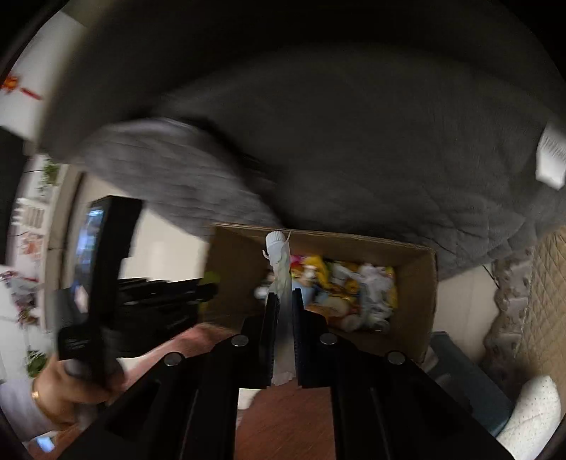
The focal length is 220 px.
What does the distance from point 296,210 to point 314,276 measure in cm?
29.2

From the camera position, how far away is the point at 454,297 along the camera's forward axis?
1.581ft

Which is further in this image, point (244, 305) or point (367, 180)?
point (244, 305)

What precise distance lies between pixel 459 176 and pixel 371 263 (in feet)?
1.199

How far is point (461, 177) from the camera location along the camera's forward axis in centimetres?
12.7

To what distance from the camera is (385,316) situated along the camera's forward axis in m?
0.471

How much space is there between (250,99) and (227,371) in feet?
0.456

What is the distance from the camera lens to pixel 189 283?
0.489ft

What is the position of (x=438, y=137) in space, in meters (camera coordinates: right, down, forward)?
(0.099, -0.070, 0.102)

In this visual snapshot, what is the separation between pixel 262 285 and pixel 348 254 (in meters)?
0.254

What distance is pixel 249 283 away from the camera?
530 mm

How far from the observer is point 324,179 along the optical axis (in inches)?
7.84

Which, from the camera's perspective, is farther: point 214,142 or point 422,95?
point 214,142

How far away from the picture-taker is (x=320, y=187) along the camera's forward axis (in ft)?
0.714

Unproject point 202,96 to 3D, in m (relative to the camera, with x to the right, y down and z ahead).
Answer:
(-0.052, -0.094, 0.106)

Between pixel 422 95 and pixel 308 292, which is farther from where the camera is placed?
pixel 308 292

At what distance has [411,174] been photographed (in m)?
0.153

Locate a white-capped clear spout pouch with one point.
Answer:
(281, 276)
